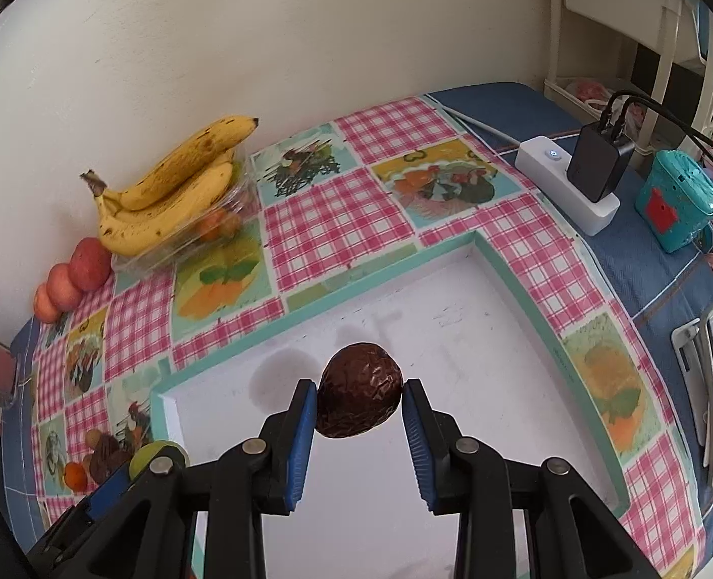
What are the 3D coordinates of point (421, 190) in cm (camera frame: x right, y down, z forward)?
(6.0, -9.2, 27.5)

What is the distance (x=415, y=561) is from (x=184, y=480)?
0.167 m

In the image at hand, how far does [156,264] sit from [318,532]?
284 millimetres

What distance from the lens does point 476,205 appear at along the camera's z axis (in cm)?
25.0

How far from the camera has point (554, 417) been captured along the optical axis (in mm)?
163

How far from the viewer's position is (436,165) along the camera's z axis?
0.976 ft

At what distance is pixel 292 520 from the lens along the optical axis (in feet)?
0.542

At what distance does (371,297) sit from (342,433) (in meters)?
0.124

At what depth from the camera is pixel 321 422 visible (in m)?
0.114

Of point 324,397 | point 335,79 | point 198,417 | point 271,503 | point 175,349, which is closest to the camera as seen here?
point 271,503

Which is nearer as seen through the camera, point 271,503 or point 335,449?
point 271,503

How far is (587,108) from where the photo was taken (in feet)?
1.025

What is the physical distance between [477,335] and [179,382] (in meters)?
0.232

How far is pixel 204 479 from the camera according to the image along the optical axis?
63 mm

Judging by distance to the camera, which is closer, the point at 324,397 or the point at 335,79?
the point at 324,397

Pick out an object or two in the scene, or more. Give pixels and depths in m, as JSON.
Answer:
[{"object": "tray", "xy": [499, 265], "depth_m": 0.198}, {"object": "wrinkled dark brown date", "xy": [360, 391], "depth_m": 0.107}, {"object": "power strip", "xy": [567, 184], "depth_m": 0.224}]

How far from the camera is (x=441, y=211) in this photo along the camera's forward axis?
254 millimetres

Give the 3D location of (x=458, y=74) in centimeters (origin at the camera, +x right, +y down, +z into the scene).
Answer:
(15.2, -32.7, 36.7)
